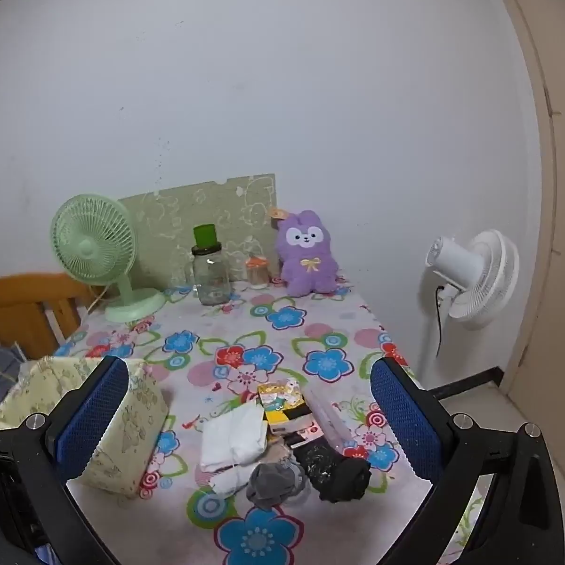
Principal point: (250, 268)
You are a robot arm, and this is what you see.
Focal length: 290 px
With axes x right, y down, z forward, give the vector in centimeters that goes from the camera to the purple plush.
(12.6, -7.1, 67.4)
